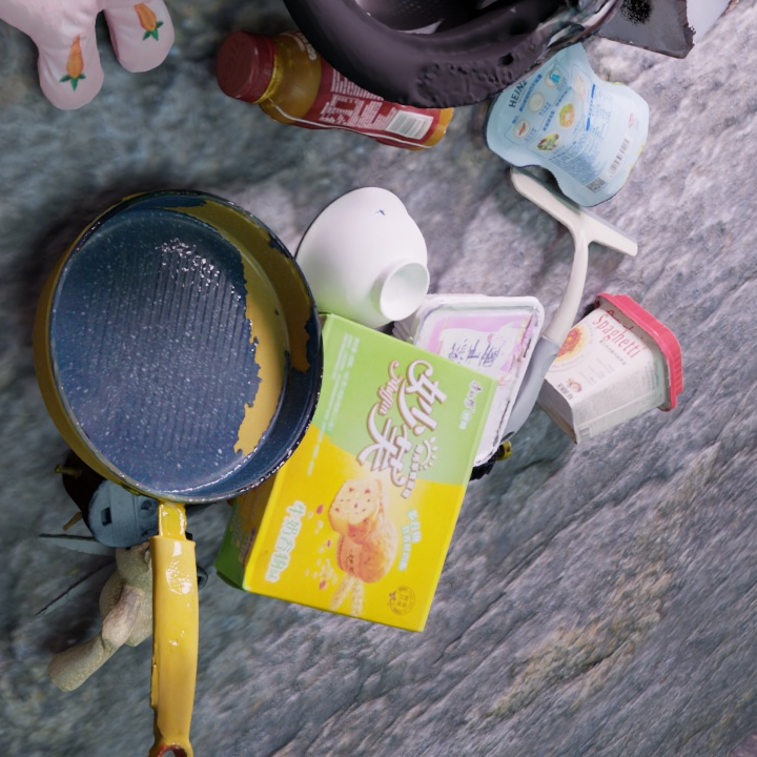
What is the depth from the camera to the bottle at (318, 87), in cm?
63.9
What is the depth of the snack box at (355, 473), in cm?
73.1
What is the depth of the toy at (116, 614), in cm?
75.1
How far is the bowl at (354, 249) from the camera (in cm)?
74.5
